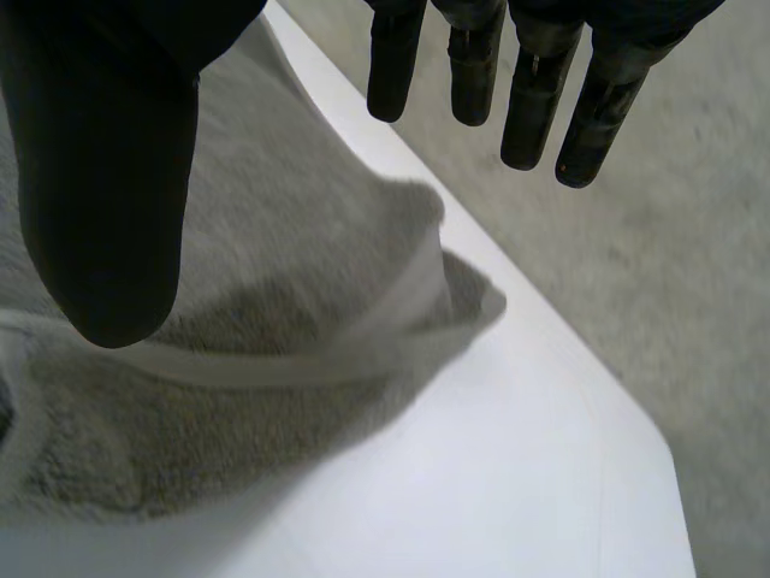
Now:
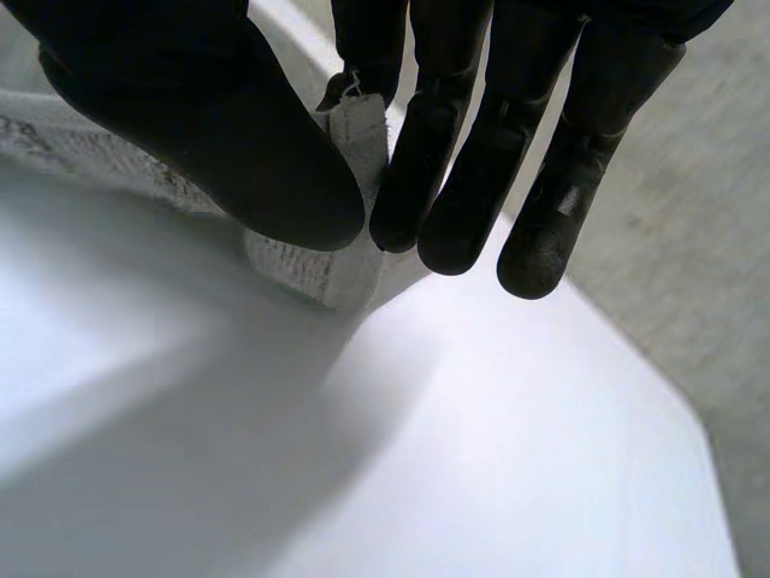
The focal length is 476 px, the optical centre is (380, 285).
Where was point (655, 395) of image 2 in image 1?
[627, 419]
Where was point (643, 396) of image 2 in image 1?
[616, 421]
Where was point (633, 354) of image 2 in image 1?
[608, 379]
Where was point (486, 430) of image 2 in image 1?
[476, 457]
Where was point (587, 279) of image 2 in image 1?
[568, 306]
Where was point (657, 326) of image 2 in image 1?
[632, 353]
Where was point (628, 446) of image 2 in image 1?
[602, 470]
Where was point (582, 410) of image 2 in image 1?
[562, 435]
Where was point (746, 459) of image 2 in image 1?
[709, 481]
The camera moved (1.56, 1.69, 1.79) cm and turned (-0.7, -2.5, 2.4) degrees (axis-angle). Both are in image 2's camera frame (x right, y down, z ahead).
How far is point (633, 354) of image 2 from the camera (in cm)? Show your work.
Match in image 1: (608, 379)
Lens distortion: small
Without the rotation = (608, 379) rotated by (0.7, 2.5, -2.4) degrees = (637, 365)
Parallax in y = 365 - 354 = 11 px
Pixels from centre = 365 - 285 = 80 px
Depth = (focal length * move down - pixels from centre * move ahead) / parallax = (476 * 1.69 - 80 * 1.79) / 11 = (804.44 - 143.2) / 11 = 661.24 / 11 = 60.1 cm
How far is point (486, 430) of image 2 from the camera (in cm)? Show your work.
Match in image 1: (476, 457)
Lens distortion: small
Without the rotation = (476, 457) rotated by (0.7, 2.5, -2.4) degrees = (504, 448)
Parallax in x = 504 - 486 = 18 px
Pixels from centre = 504 - 380 = 124 px
Depth = (focal length * move right - pixels from centre * move ahead) / parallax = (476 * 1.56 - 124 * 1.79) / 18 = (742.56 - 221.96) / 18 = 520.6 / 18 = 28.9 cm
